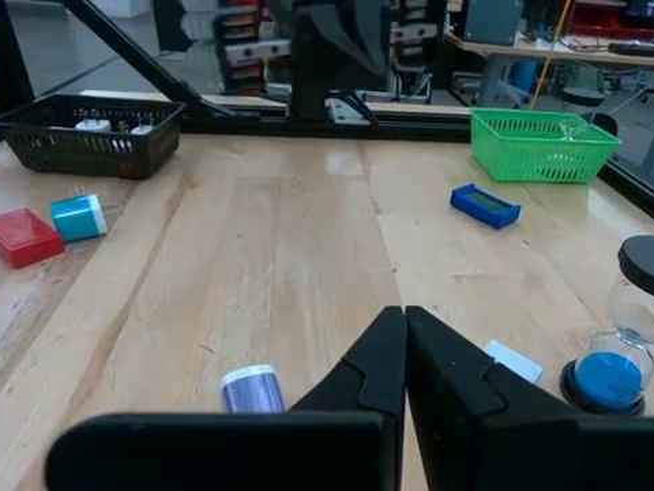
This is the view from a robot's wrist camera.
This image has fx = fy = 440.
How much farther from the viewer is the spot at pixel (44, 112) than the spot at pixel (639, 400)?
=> 10.9 in
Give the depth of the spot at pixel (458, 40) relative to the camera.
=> 77.3 in
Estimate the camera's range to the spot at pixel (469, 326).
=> 11.9 in
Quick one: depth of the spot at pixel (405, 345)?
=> 3.2 in
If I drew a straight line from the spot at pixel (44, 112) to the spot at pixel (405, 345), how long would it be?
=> 22.5 in
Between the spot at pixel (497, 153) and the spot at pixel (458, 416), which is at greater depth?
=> the spot at pixel (497, 153)
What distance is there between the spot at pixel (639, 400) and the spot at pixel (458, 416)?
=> 9.9 in
